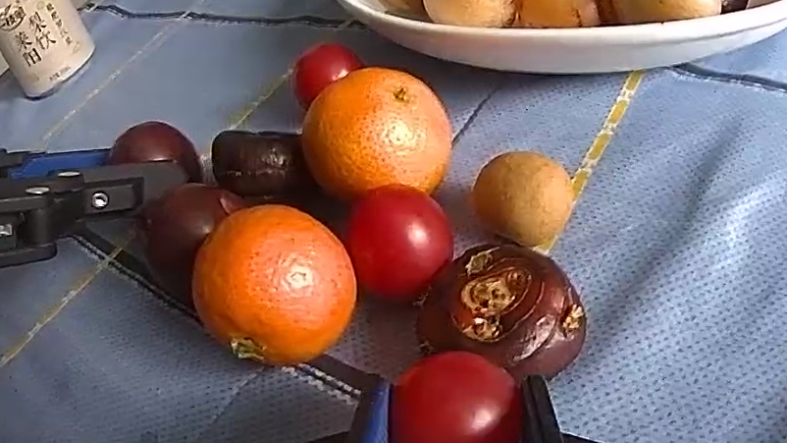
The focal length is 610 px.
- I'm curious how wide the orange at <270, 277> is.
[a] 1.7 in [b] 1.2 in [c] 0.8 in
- [a] 1.7 in
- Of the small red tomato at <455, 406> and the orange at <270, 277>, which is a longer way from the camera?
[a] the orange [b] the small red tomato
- [a] the orange
